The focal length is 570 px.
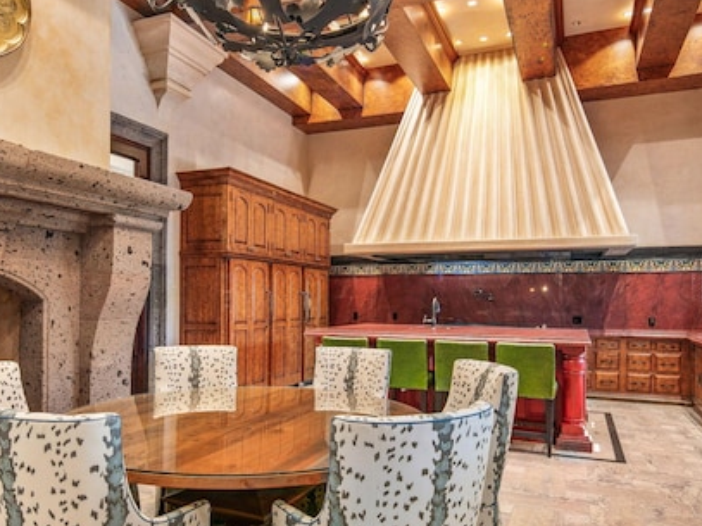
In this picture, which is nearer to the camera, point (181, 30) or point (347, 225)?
point (181, 30)

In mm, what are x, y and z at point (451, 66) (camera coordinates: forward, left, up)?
(6907, -1177, 2315)

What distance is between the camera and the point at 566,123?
628cm

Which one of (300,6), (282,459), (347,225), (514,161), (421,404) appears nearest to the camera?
(282,459)

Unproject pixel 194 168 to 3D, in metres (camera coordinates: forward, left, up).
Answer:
(5.86, 1.62, 0.97)

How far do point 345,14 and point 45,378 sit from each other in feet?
8.75

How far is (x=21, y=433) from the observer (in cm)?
130

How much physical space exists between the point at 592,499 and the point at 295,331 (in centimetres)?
398

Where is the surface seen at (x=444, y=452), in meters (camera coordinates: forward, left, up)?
(1.34, -0.22, -0.46)

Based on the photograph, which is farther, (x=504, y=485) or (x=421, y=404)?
(x=421, y=404)

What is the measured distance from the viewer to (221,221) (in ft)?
17.7

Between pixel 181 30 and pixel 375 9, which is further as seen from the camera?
pixel 181 30

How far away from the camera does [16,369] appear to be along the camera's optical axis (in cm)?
236

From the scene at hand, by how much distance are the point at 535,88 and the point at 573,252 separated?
1.88 m

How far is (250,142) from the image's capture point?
6907mm

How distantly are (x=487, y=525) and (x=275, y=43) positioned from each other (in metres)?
2.06

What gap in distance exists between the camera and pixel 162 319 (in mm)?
5262

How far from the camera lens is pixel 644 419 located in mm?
5315

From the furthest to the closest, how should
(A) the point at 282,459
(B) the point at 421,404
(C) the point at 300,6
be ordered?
(B) the point at 421,404, (C) the point at 300,6, (A) the point at 282,459

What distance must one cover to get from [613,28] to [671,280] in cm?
295

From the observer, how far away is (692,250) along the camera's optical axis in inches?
261

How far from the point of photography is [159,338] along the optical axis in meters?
5.19

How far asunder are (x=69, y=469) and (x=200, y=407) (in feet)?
3.71
